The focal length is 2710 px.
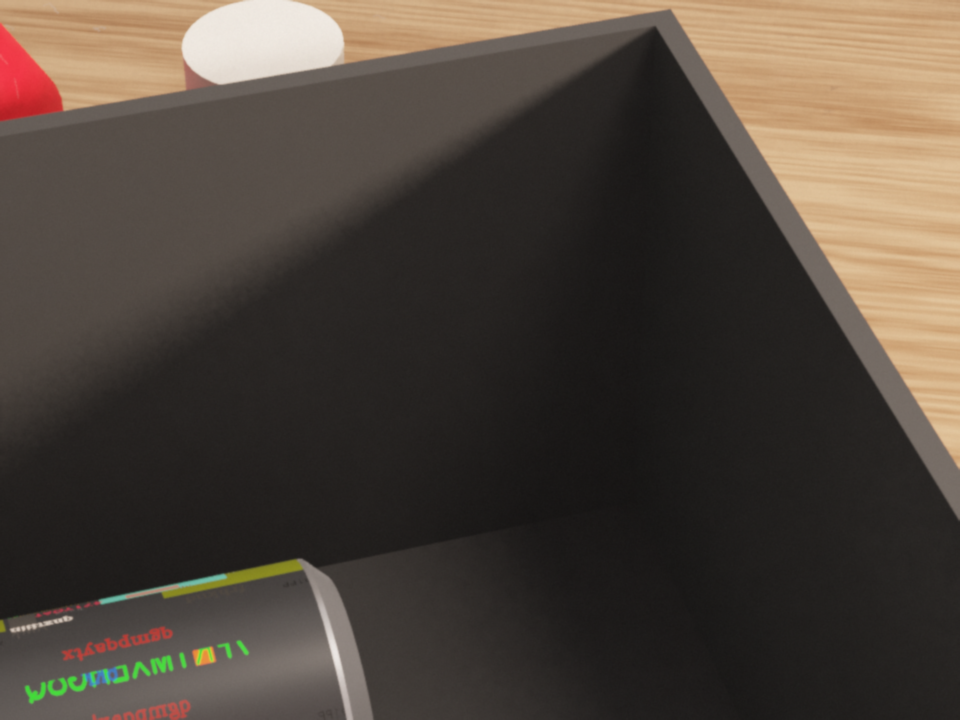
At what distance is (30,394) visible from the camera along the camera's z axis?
1.627ft

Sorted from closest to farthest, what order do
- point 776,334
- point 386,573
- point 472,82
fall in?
1. point 776,334
2. point 472,82
3. point 386,573

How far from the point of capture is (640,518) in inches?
21.87

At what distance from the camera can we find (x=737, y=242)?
0.461m

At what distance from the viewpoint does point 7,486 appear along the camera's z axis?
50.8 centimetres

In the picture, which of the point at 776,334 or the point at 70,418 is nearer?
the point at 776,334

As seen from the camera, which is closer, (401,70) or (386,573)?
(401,70)

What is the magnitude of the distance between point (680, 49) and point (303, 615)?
119 millimetres

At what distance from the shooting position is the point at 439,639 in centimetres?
53.0

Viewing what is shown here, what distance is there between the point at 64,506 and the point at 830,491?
156 millimetres

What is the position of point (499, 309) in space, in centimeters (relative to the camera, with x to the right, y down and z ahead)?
(0.4, -1.0, 51.5)

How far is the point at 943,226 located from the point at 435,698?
19.1cm

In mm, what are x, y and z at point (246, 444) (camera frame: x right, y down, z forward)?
(-45, 16, 519)

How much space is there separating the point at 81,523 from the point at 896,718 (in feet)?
0.561

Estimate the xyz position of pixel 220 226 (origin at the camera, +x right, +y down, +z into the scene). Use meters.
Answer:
(-0.046, -0.024, 0.484)

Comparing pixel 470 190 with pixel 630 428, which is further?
pixel 630 428

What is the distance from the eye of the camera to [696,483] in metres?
0.513

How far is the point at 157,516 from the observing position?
524 millimetres

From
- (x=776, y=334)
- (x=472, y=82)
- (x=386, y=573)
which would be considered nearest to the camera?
(x=776, y=334)

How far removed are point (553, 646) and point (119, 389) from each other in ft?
0.326

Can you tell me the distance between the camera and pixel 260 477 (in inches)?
20.67

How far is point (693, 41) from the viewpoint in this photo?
69.3cm

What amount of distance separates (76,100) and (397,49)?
0.082m
